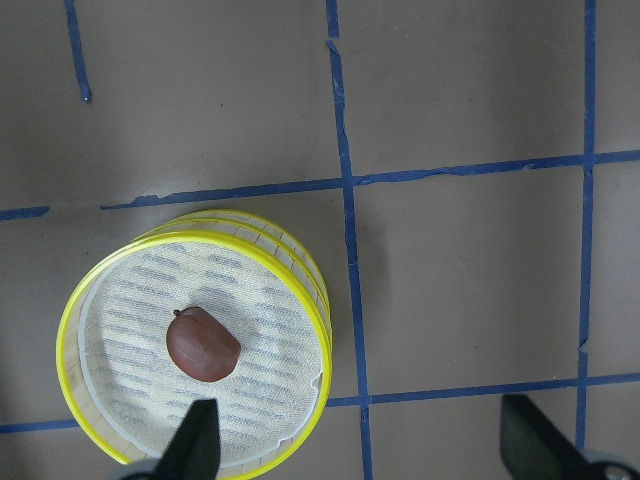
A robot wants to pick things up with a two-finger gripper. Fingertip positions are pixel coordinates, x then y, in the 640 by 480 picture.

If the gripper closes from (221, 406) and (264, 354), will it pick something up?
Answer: No

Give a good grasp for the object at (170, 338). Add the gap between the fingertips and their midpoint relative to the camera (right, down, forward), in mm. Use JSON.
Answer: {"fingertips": [[175, 371], [234, 316]], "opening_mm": 73, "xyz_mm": [-100, 88, 394]}

